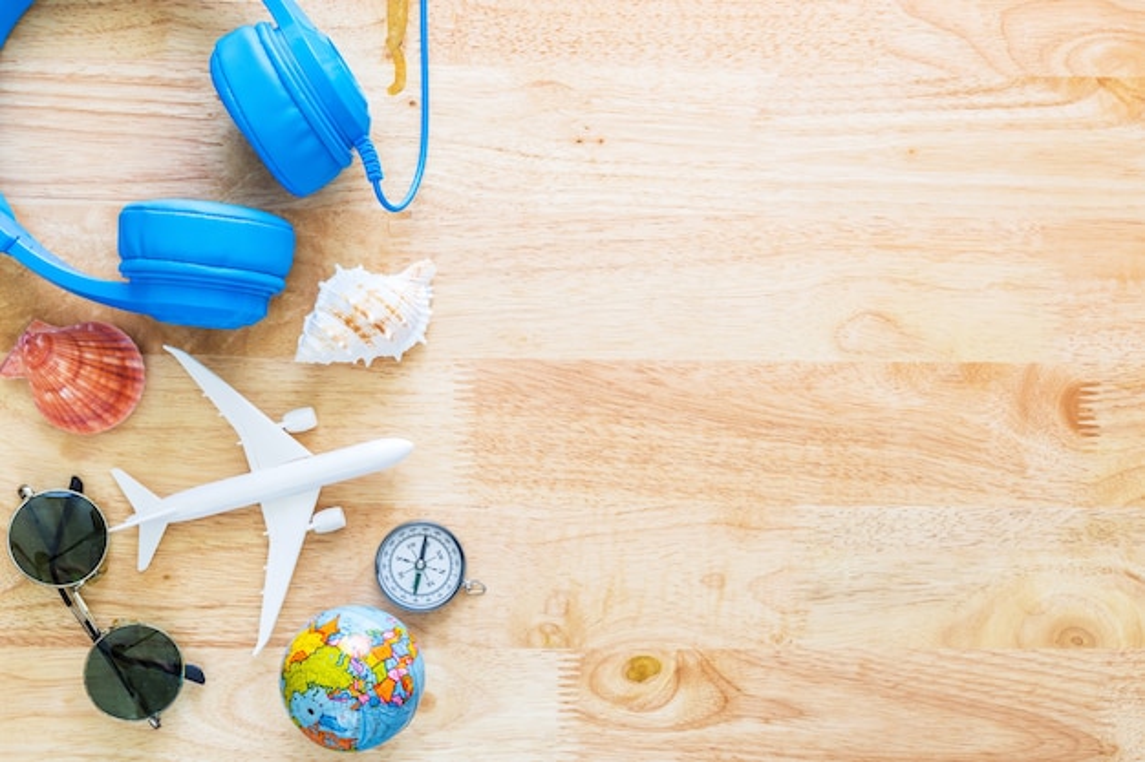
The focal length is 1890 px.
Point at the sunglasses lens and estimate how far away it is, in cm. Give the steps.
Pixel: (134, 673)
Opposite edges: (88, 689), (180, 655)
Size in pixels = √((180 − 88)² + (689 − 655)²) = 98 px
Physical size ≈ 4.9 cm
Depth = focal length × physical size / size in pixels = 1890 × 4.9 / 98 = 94.5 cm
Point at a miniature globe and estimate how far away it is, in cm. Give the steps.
Pixel: (352, 678)
Opposite edges: (315, 742), (390, 614)
Size in pixels = √((390 − 315)² + (742 − 614)²) = 148 px
Physical size ≈ 6.9 cm
Depth = focal length × physical size / size in pixels = 1890 × 6.9 / 148 = 88.1 cm
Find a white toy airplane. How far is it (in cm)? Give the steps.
Pixel: (266, 486)
Opposite edges: (112, 527), (408, 454)
Size in pixels = √((408 − 112)² + (527 − 454)²) = 305 px
Physical size ≈ 15.3 cm
Depth = focal length × physical size / size in pixels = 1890 × 15.3 / 305 = 94.8 cm
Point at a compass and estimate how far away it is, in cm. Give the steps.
Pixel: (423, 567)
Opposite edges: (379, 547), (481, 592)
Size in pixels = √((481 − 379)² + (592 − 547)²) = 111 px
Physical size ≈ 5.6 cm
Depth = focal length × physical size / size in pixels = 1890 × 5.6 / 111 = 95.4 cm
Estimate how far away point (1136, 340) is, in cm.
98.3
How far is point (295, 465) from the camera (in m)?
0.94
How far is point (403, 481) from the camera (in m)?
0.96
